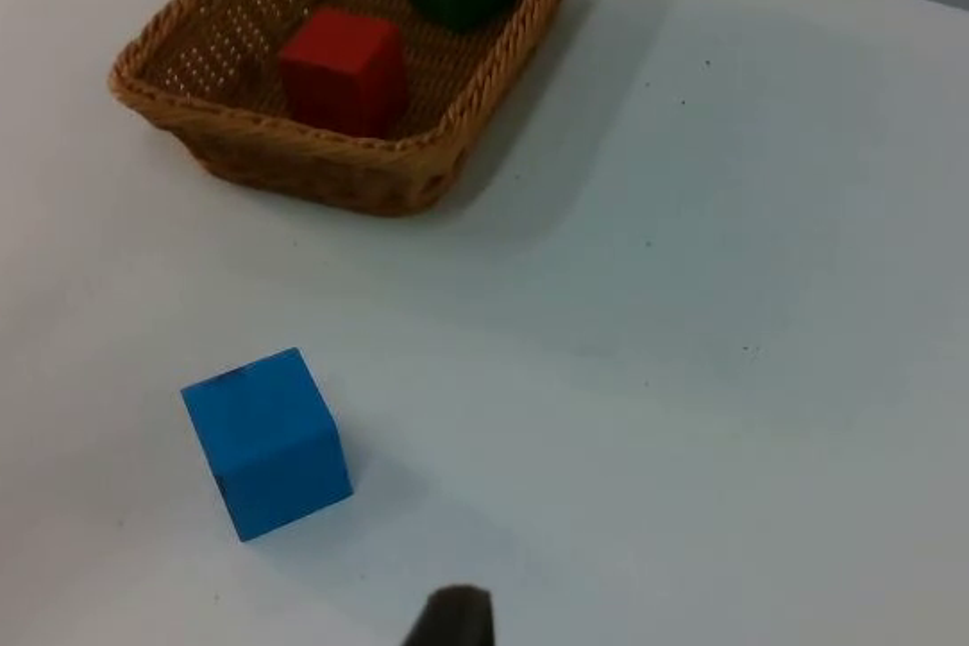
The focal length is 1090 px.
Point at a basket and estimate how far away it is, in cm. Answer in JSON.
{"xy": [197, 72], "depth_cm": 61.0}
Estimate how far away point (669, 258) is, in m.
0.56
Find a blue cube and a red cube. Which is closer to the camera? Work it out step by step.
Blue cube: pixel (261, 417), depth ≈ 43.4 cm
Red cube: pixel (340, 65), depth ≈ 56.9 cm
Compare the depths: 43.4 < 56.9
Closer to the camera: blue cube
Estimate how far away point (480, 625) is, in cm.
10.5
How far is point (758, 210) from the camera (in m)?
0.58
